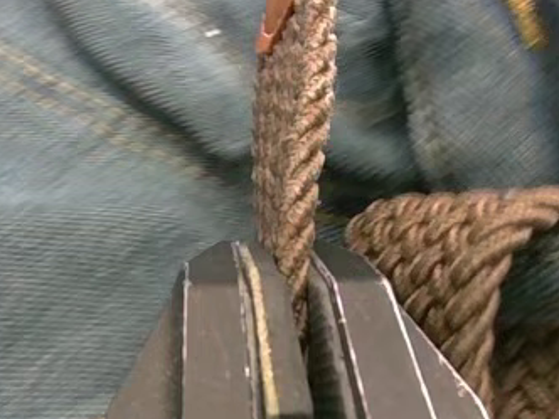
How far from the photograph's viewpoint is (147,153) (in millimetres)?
149

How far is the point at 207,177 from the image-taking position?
0.147m

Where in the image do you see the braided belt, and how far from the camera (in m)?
(293,132), 0.087 m

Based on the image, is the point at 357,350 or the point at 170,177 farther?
the point at 170,177

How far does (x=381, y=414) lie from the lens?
0.060 m

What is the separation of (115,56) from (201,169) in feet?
0.123

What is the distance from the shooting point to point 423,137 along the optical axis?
4.78 inches

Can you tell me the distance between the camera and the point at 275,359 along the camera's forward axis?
6.6 cm

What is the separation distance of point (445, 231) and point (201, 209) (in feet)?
0.229

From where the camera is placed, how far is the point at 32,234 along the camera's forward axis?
131 mm

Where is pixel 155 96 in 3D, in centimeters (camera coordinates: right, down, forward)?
(-2.9, -2.6, 15.4)

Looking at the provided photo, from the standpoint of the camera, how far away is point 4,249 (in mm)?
128

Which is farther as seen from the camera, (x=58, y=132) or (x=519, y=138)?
(x=58, y=132)

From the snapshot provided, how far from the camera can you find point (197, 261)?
0.080m

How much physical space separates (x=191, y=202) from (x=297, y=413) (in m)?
0.086

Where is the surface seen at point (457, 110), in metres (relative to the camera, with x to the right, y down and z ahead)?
(0.030, -0.017, 0.118)

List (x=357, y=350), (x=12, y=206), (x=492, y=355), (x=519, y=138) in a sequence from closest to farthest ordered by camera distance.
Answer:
(x=357, y=350) → (x=492, y=355) → (x=519, y=138) → (x=12, y=206)

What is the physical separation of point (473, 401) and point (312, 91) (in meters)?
0.044
